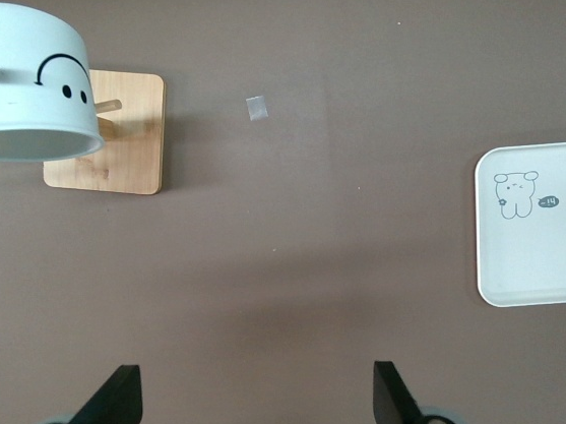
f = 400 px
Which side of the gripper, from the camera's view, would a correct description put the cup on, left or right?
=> left
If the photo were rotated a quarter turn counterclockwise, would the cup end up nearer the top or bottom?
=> bottom
